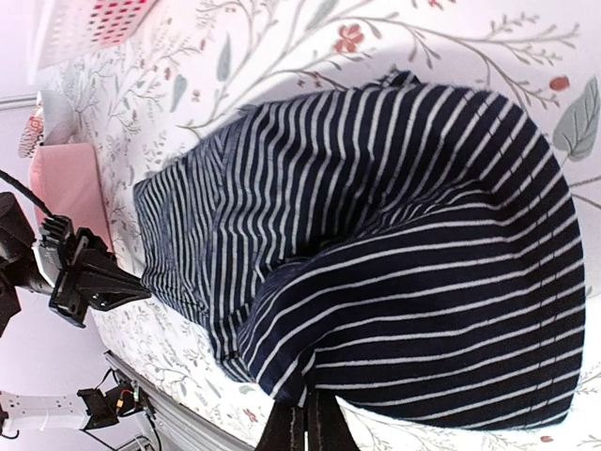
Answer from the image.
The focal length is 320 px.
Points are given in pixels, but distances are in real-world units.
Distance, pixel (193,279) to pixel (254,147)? ~12.8 centimetres
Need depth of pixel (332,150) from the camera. ~13.4 centimetres
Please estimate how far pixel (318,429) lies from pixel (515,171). ~9.9 centimetres
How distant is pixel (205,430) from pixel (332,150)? ~43.0 centimetres
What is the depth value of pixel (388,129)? ~11.5 centimetres
